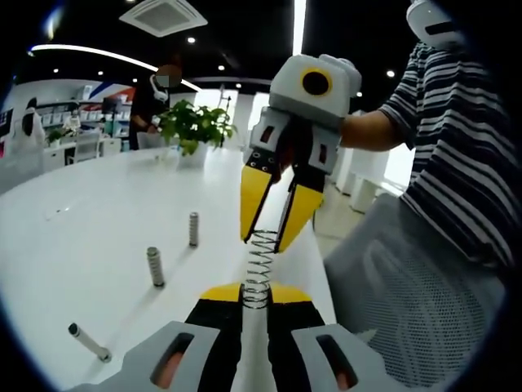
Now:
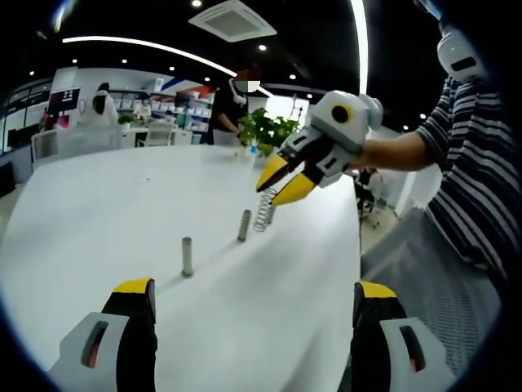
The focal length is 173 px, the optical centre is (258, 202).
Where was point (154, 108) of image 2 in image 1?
[83, 118]
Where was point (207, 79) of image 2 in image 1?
[135, 80]
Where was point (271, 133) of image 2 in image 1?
[194, 127]
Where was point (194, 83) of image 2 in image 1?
[122, 86]
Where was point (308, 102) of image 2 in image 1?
[237, 92]
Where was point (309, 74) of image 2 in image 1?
[238, 63]
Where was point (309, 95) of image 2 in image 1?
[238, 85]
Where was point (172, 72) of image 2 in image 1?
[101, 76]
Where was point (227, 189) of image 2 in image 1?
[143, 205]
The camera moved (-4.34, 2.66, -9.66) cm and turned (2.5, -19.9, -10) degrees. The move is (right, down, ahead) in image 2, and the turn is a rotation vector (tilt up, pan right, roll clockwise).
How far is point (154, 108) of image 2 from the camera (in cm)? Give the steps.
Match in image 1: (83, 118)
Lens distortion: too large to triangulate
Depth by eye ≈ 356.3 cm
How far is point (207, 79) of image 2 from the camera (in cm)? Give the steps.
Match in image 1: (135, 80)
Lens distortion: too large to triangulate
Depth by eye ≈ 432.4 cm
